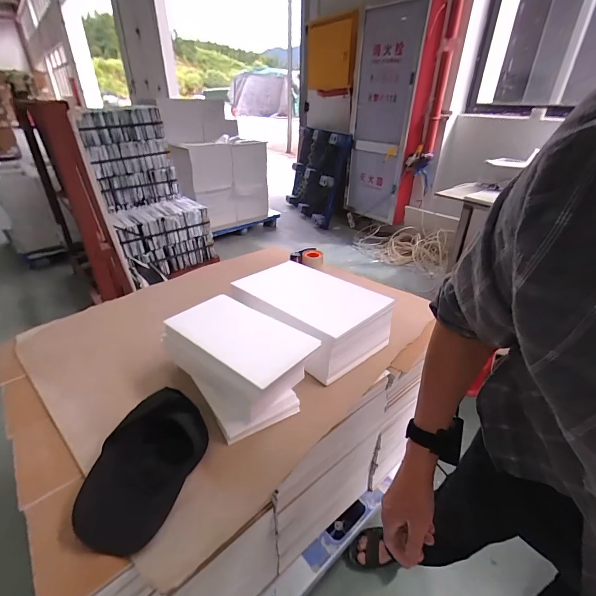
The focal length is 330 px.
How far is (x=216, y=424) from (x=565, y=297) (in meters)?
0.64

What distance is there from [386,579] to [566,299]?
118.8 cm

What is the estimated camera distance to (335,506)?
3.316 ft

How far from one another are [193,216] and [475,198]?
1.94 m

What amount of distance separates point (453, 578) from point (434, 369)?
0.98 meters

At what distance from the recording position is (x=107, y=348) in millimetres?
964

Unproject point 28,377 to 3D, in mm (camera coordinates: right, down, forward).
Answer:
(-705, 207, 868)

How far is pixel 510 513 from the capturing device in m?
0.67

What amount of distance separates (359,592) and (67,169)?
193.8 centimetres

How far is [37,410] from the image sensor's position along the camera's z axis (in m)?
0.75

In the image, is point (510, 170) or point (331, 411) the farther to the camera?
point (510, 170)

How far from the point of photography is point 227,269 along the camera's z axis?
1.50 m

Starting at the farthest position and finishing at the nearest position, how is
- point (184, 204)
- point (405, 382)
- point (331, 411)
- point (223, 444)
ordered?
point (184, 204), point (405, 382), point (331, 411), point (223, 444)

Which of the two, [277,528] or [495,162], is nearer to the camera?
[277,528]

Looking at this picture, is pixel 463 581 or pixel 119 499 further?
pixel 463 581

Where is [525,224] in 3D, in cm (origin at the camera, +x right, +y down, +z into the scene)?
(14.2, -4.6, 20.8)

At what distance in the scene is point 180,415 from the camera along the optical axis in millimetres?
676

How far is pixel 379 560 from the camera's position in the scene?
1044 millimetres

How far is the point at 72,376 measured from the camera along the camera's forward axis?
865mm

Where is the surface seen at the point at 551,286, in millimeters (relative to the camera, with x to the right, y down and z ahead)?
(158, -7, 207)

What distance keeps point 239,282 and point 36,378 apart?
1.929 feet

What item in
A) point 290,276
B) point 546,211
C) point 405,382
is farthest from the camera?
point 290,276

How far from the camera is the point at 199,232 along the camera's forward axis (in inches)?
101.52
